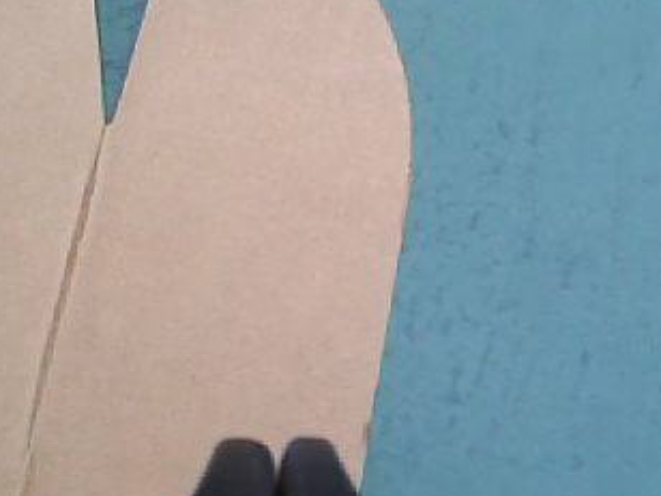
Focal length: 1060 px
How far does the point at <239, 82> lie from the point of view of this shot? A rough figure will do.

350 mm

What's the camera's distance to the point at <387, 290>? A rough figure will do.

338 mm

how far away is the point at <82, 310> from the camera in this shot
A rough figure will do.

328 mm

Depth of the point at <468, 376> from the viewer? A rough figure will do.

334 mm

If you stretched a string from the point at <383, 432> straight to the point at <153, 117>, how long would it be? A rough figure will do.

125 mm

